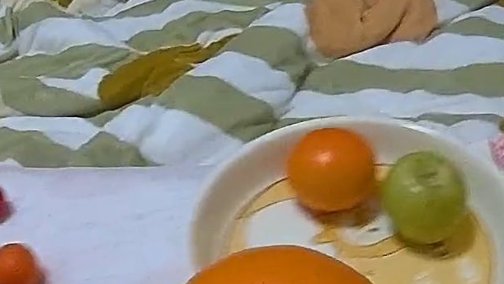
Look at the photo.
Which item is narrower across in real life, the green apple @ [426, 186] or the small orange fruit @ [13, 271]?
small orange fruit

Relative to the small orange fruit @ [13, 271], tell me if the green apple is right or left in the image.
right

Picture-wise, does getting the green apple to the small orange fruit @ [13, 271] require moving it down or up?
down

